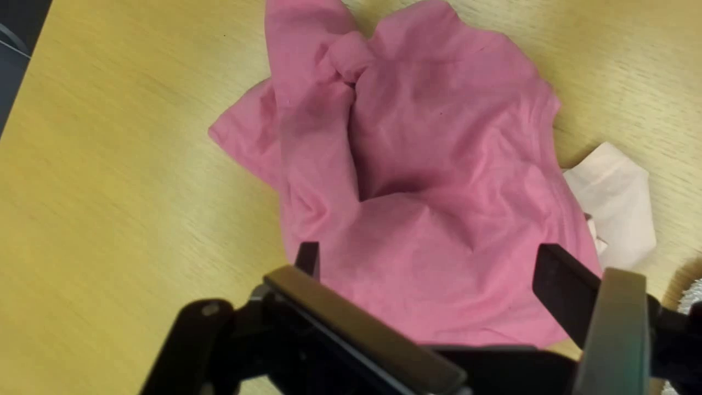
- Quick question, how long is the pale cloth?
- 8.4 cm
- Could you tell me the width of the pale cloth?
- 4.5 cm
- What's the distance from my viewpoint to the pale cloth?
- 27.5 cm
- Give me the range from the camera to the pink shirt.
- 25.9 cm
